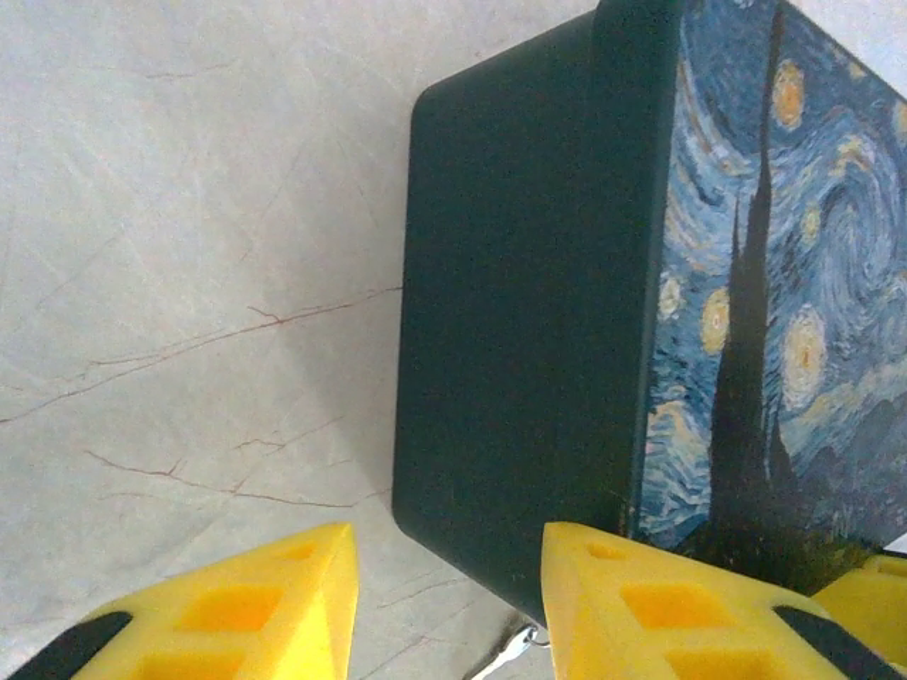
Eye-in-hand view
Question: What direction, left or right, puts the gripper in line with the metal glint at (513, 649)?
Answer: right

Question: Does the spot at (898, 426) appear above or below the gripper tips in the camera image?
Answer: Above.

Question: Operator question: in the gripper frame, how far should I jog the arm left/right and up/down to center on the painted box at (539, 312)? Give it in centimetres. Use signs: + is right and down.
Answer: [1.7, -3.1]

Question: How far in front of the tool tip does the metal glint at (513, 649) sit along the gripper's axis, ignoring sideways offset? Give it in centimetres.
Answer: 5.2

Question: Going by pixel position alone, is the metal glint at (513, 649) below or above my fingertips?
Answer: Below.

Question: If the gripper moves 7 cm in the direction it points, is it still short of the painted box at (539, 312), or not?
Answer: No.

